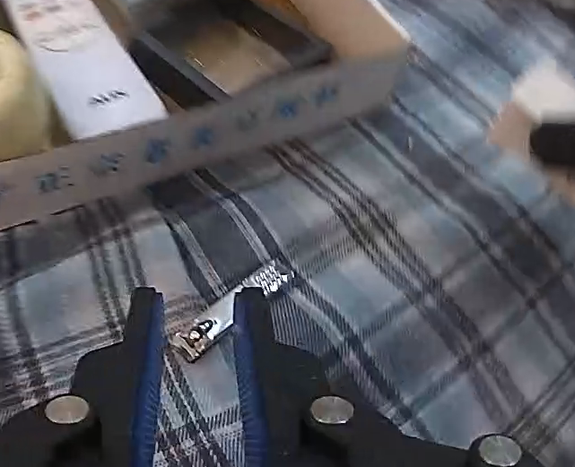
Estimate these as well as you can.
the depth at the spot at pixel (111, 388)? Round it.
I'd estimate 8 centimetres.
Range to the spot at pixel (104, 375)? Round it.
The camera is 9 centimetres from the spot at pixel (104, 375).
Q: distance between the spot at pixel (222, 348) and the spot at pixel (104, 375)? Round it.
I'd say 9 centimetres.
How far does the camera sit from the spot at pixel (18, 87)? Round it.
About 16 centimetres from the camera.
I want to know how far the spot at pixel (248, 259) is from the camera. Round it.
20 centimetres, roughly.
What is the distance between the camera and the spot at pixel (164, 233)? Round it.
Depth: 19 centimetres.
